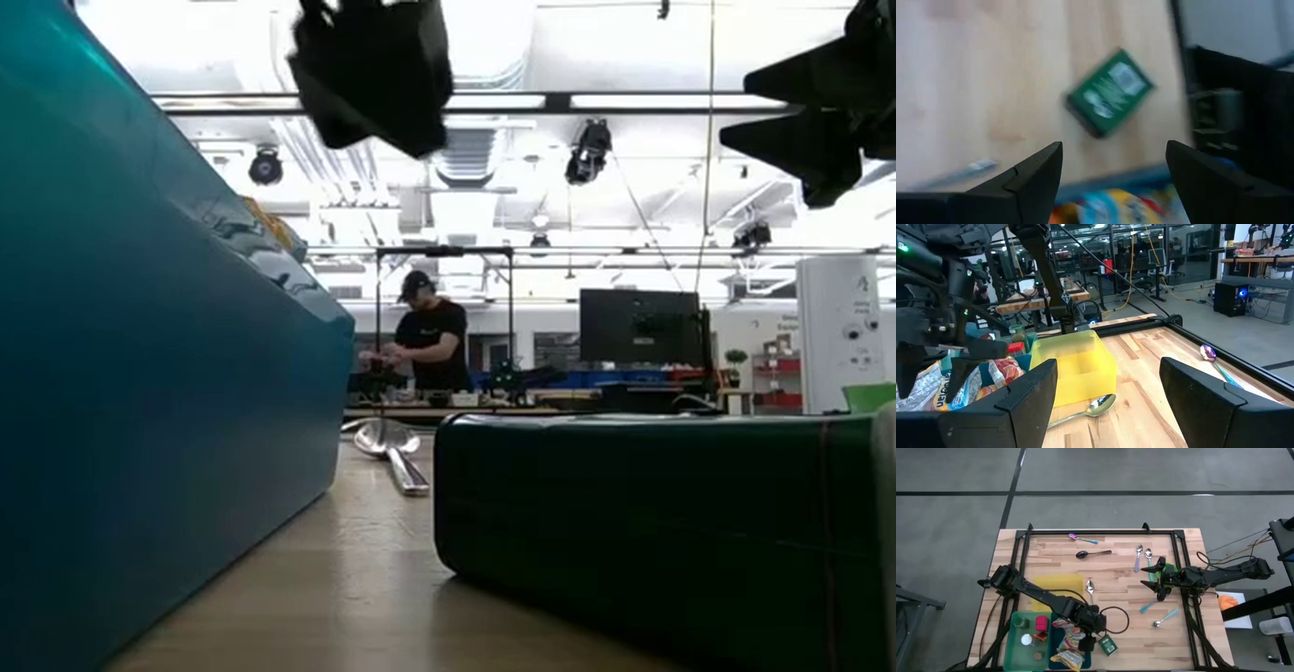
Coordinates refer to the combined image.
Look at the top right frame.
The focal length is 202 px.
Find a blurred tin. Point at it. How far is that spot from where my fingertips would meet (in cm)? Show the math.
Where the fingertips would meet: at (1115, 149), depth ≈ 11.0 cm
Blurred tin: at (1109, 92), depth ≈ 19.7 cm
Ahead = object depth - fingertip depth = 19.7 - 11.0 = 8.7 cm
Right of the fingertips ≈ 0.2 cm
Down from the fingertips ≈ -4.0 cm
Total distance = √(ahead² + right² + down²) = √(8.7² + 0.2² + (-4.0)²) = 9.6 cm
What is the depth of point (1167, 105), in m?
0.25
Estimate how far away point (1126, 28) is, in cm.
24.4
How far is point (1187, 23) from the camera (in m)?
0.27
